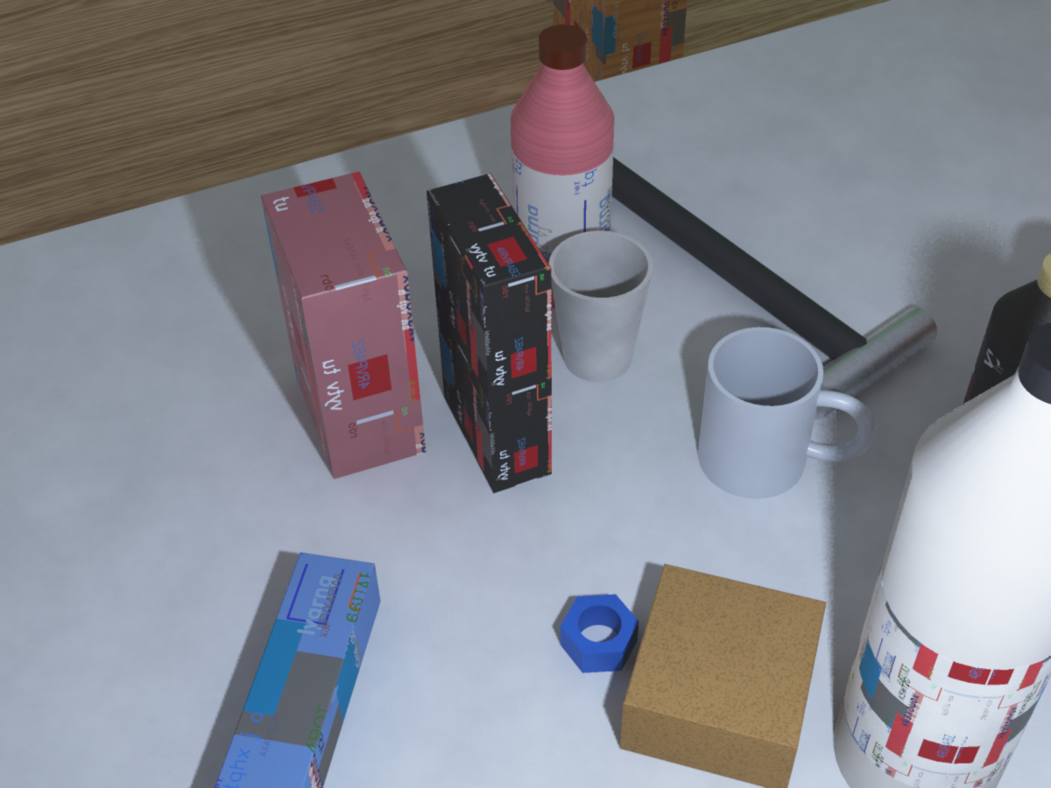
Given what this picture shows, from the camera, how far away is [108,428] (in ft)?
3.068

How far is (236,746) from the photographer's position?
733 millimetres

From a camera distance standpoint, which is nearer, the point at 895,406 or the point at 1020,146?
the point at 895,406

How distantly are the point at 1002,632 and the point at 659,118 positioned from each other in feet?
2.113

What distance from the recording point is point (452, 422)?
934mm

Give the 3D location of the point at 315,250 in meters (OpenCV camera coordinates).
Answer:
(-0.120, -0.082, 0.812)

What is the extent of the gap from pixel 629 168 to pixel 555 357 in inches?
7.30

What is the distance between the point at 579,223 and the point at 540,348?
163 mm

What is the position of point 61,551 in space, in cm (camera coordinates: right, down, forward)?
(-28.3, 9.6, 86.8)

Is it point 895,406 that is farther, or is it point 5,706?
point 895,406

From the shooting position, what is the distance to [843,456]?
2.871ft

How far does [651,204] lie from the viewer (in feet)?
3.426

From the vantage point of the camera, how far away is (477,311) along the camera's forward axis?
78.8cm

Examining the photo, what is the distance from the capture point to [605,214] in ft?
3.155

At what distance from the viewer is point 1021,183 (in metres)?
1.089

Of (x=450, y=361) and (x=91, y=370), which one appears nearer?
(x=450, y=361)

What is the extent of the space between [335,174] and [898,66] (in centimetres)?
48.0
